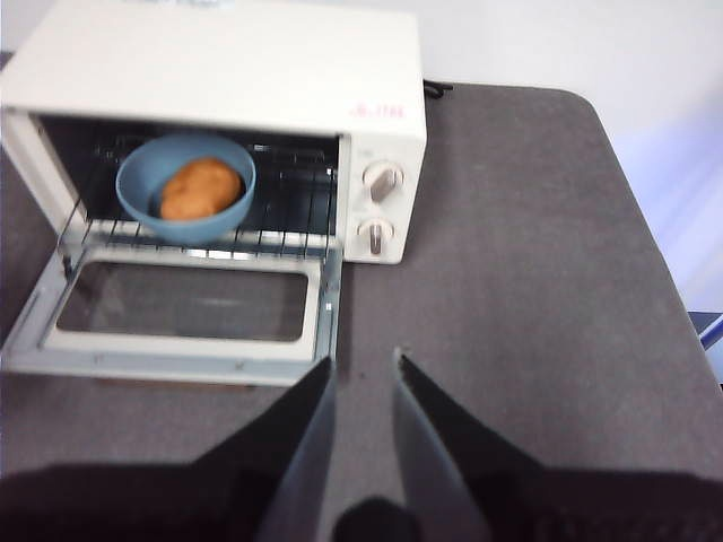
Question: Locate a bowl with one point. Format: JSON
Answer: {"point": [132, 198]}

Question: How much distance separates the camera from the potato in mm? Format: JSON
Answer: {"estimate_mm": 465}

Question: What distance separates point [112, 46] from point [299, 116] in mm? Format: JSON
Answer: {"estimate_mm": 185}

Question: what's the gap in depth from point [530, 460] to the oven at [226, 63]
In mm, please. Format: JSON
Answer: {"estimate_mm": 369}

Question: From where the camera stands, is point [193, 496] or point [102, 136] closer? Format: JSON
Answer: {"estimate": "point [193, 496]"}

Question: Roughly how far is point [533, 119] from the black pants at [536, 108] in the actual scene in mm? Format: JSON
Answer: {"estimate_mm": null}

